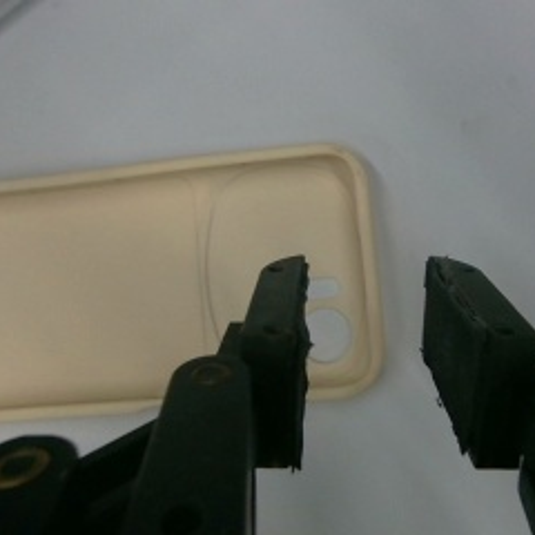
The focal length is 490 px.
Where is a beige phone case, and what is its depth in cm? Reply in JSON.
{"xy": [65, 284], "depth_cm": 16.8}
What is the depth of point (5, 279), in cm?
17.0
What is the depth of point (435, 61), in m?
0.16
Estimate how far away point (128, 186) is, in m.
0.17
